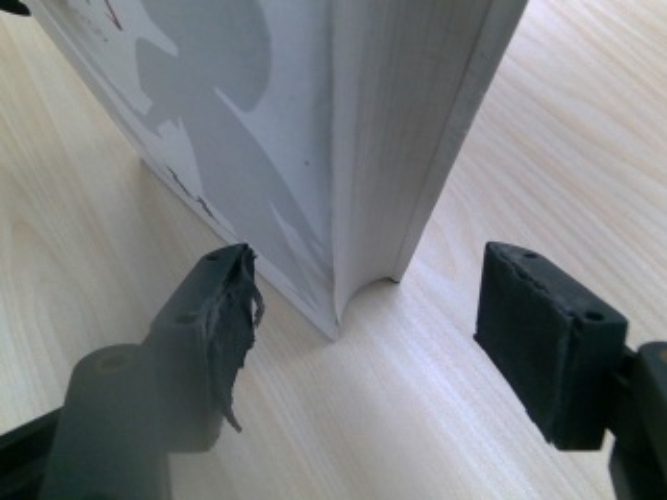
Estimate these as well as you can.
[request] Measure how much further back the spot at pixel (26,146) is relative to the spot at pixel (495,315).
[A] 24.6 cm
[B] 15.1 cm
[reply] B
